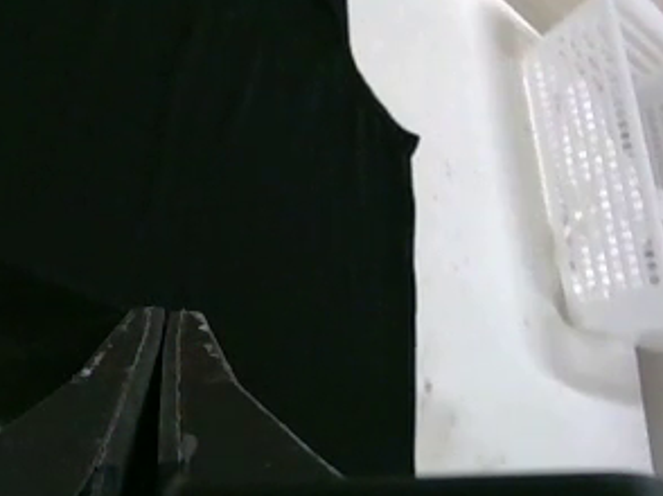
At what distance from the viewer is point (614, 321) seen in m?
0.78

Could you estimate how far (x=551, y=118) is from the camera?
838mm

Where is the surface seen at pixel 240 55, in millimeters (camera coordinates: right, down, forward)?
(-55, -114, 518)

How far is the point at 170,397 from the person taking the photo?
10.0 cm

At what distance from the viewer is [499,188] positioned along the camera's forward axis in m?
0.77

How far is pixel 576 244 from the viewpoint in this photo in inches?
31.48

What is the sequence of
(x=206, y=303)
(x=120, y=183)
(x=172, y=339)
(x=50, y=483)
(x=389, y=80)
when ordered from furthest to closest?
1. (x=389, y=80)
2. (x=206, y=303)
3. (x=120, y=183)
4. (x=172, y=339)
5. (x=50, y=483)

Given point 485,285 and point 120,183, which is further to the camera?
point 485,285

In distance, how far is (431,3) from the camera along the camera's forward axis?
2.478ft

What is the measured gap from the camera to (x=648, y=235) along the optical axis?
0.74m

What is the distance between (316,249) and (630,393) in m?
0.47

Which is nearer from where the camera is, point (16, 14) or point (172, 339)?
point (172, 339)

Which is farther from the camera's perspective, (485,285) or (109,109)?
(485,285)

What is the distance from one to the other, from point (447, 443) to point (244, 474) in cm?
54.5

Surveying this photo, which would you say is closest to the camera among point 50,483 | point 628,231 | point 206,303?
point 50,483

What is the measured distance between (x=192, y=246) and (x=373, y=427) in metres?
0.17

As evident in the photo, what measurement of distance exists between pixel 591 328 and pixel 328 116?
0.35 m

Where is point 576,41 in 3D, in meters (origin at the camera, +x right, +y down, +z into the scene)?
(0.216, -0.186, 0.828)

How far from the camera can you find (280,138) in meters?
0.53

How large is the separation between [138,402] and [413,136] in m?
0.58

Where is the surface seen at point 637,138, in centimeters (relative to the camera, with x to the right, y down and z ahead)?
(24.6, -9.0, 76.4)

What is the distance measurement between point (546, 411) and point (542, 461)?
0.04 m

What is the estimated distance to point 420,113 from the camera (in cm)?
69.2
